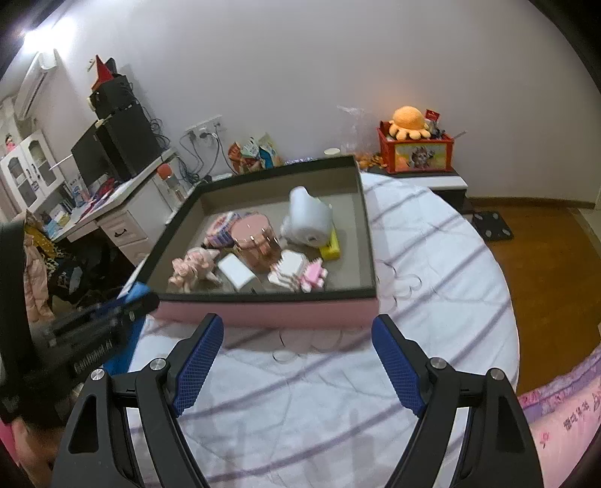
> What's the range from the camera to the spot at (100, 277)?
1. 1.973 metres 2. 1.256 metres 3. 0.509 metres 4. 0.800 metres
2.
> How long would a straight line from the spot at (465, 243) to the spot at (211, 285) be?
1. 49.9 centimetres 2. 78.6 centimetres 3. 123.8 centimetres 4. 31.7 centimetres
4.
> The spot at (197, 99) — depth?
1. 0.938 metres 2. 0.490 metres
1.
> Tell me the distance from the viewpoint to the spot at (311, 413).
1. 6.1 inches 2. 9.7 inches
1.
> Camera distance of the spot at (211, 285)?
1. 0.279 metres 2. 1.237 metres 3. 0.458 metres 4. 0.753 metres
1.
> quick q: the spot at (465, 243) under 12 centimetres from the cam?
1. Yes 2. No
2.
